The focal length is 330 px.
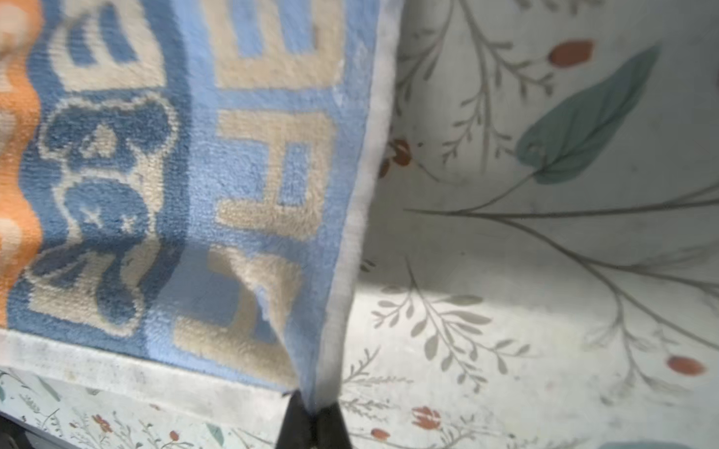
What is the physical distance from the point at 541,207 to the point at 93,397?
29.8 cm

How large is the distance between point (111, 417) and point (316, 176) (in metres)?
0.255

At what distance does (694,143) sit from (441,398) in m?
0.103

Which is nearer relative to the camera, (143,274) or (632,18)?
(632,18)

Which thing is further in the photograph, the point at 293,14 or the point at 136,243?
the point at 136,243

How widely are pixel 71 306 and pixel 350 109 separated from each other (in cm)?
11.0

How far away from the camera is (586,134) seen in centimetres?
8.9

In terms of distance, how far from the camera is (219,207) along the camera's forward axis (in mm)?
101

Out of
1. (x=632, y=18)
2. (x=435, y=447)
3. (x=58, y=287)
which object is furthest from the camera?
(x=435, y=447)

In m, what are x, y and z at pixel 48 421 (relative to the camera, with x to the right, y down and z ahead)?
(-0.277, 0.165, 0.261)

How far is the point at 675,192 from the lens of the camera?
3.54 inches

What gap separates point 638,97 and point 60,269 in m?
0.174

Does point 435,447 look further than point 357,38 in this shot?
Yes

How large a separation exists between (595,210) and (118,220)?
0.472ft

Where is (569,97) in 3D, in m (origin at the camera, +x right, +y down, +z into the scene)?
(0.050, -0.029, 0.087)

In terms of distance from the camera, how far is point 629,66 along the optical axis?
0.270ft

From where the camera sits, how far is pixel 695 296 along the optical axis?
0.098 meters

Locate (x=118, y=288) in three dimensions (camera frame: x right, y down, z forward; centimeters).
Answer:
(-8.0, 2.0, 10.1)

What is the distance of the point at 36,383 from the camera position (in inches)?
9.39

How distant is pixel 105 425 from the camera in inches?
9.00

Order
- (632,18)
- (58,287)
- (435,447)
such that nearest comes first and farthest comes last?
(632,18), (58,287), (435,447)

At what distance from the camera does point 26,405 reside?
0.859 feet

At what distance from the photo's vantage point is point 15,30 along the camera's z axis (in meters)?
0.096
